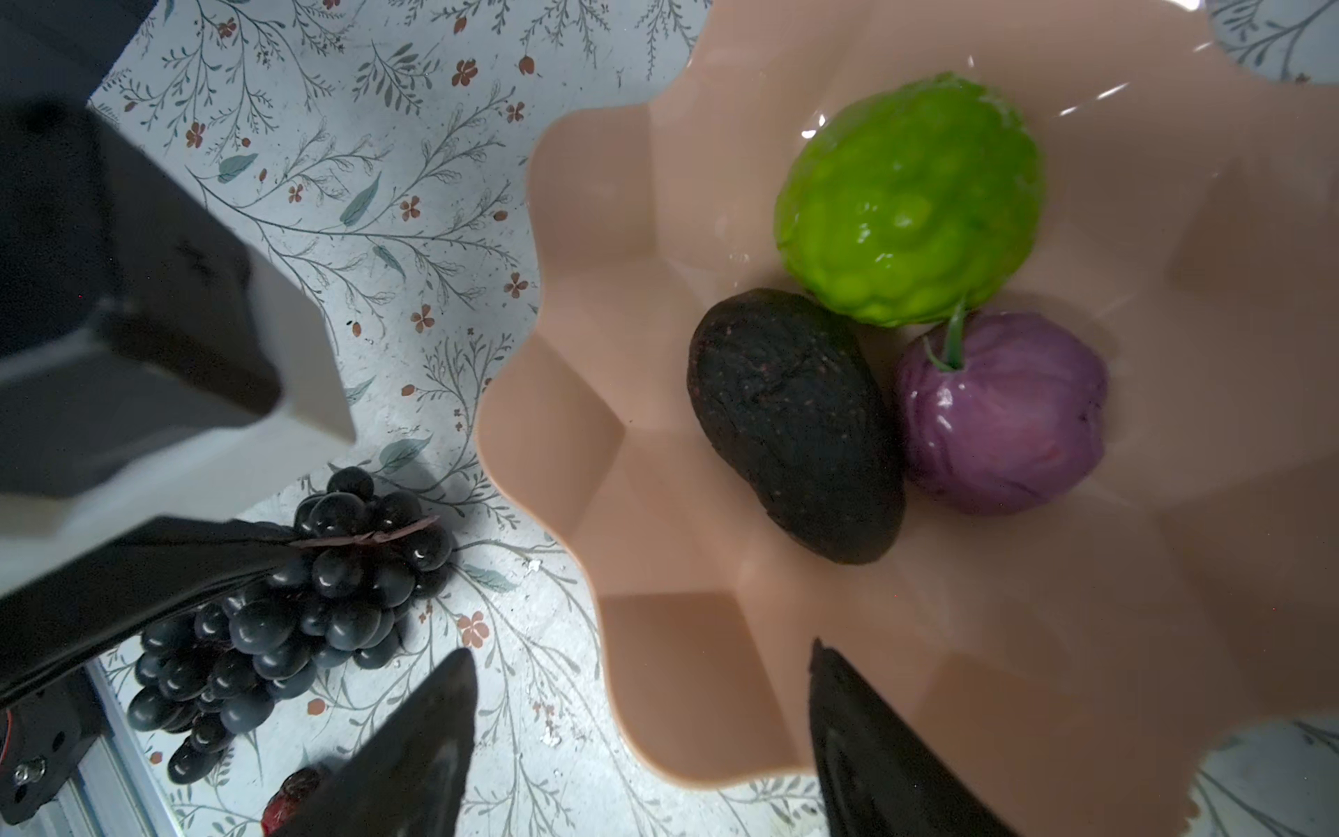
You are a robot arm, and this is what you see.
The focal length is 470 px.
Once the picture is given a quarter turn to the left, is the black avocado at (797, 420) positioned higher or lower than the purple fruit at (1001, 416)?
lower
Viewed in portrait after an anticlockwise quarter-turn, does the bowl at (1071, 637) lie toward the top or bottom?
top
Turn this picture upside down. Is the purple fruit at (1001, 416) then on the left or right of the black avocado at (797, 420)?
left
